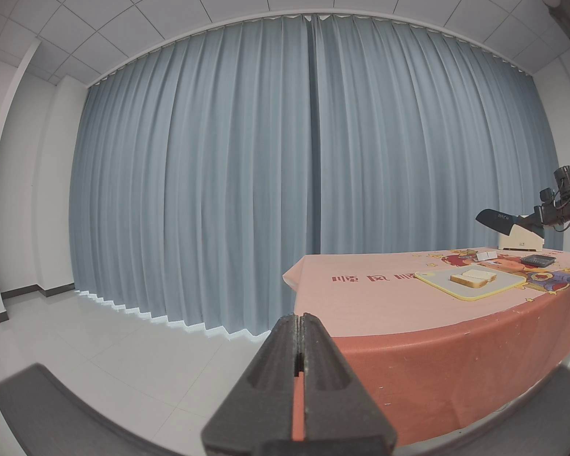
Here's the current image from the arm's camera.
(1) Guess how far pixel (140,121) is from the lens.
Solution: 139 centimeters
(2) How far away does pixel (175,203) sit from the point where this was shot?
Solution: 139 centimeters
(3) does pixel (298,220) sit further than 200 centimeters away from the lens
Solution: no
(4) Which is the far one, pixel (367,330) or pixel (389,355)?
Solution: pixel (367,330)
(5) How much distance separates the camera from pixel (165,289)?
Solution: 141 centimeters
